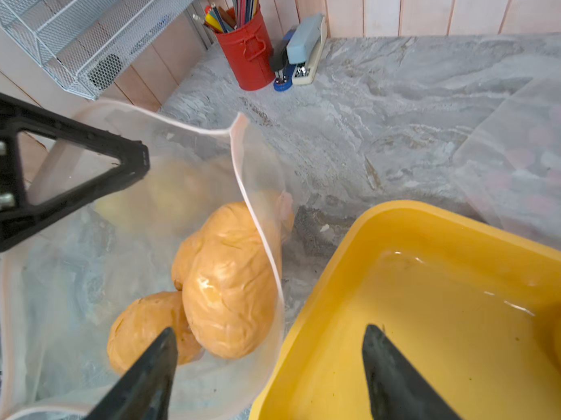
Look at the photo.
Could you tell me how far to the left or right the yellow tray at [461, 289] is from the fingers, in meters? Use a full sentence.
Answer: The arm's lateral step to align the jaws with the yellow tray at [461, 289] is 0.181 meters to the right.
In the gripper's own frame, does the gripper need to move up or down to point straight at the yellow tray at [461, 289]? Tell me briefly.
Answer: You'd move down.
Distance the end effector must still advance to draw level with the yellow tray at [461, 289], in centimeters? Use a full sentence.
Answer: Depth-wise, along the approach, the yellow tray at [461, 289] lies in front of the fingers by 13.2 centimeters.
